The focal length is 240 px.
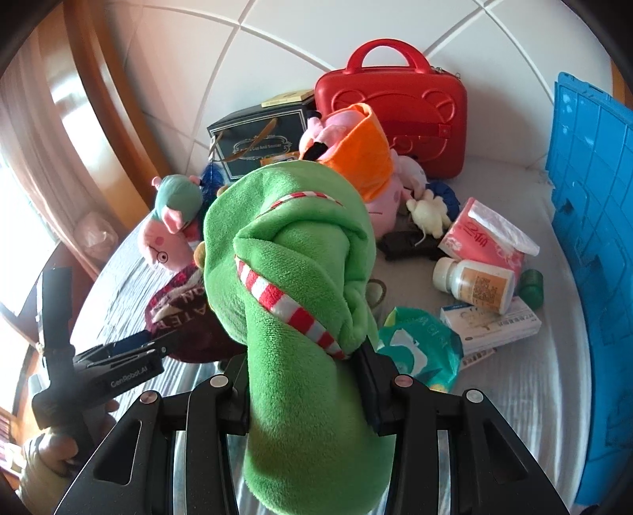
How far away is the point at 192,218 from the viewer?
40.9 centimetres

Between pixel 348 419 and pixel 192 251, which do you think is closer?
pixel 348 419

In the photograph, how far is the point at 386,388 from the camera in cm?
7.5

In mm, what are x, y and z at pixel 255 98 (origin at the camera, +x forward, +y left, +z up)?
(531, 152, 467)

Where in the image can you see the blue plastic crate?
(594, 246)

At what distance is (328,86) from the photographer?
344mm

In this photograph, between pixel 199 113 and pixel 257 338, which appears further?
pixel 199 113

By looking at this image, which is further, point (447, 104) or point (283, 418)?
point (447, 104)

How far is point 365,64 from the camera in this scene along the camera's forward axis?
37.5 cm

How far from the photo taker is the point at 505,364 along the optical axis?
205 millimetres

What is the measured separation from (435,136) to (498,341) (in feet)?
1.178

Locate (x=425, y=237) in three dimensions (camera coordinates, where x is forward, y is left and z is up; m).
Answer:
(0.311, -0.158, 0.045)

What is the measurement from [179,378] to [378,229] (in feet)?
1.162

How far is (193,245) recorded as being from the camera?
447 mm

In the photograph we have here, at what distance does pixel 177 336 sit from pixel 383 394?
0.210m

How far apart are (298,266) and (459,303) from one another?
27.0 centimetres

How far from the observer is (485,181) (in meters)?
0.414

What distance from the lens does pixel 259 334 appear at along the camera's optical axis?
0.272ft
